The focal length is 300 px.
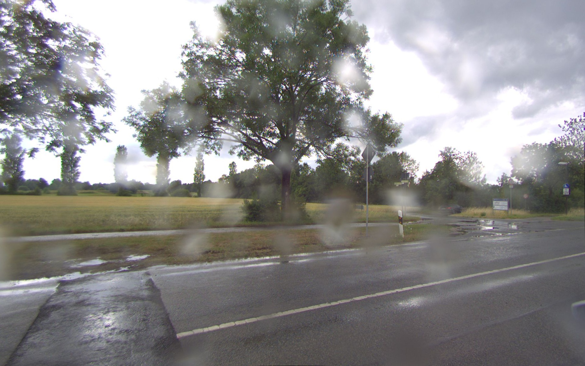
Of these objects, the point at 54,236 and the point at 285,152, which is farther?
the point at 285,152

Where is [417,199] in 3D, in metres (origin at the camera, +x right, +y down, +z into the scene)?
(25.63, 2.81, 62.59)

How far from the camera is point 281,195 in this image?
1807 cm

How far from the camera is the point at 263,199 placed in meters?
17.3

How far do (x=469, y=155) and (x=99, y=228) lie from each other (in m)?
57.6

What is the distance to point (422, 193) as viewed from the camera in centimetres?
6280

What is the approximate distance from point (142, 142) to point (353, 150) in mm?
14847

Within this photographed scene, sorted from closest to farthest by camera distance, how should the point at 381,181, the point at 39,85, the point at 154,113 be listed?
the point at 39,85 → the point at 154,113 → the point at 381,181

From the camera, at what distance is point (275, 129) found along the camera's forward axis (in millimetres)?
15795

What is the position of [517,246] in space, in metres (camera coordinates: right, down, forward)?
(6.34, 1.67, 8.53)

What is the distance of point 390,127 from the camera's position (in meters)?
18.7

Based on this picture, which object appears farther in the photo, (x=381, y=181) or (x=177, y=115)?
(x=381, y=181)

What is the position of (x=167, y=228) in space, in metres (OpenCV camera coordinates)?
(-5.08, 1.65, 11.97)

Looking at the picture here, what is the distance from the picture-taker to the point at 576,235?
36.9 ft

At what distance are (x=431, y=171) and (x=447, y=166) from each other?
2656 millimetres

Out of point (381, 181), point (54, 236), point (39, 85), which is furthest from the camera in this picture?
point (381, 181)

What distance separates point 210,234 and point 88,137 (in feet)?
36.4

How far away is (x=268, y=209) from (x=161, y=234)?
811 centimetres

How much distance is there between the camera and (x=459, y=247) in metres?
8.05

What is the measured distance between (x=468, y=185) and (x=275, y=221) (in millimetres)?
48660

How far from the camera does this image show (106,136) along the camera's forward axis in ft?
55.7

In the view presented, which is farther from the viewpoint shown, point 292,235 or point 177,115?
point 177,115

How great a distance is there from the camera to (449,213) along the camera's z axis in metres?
34.5
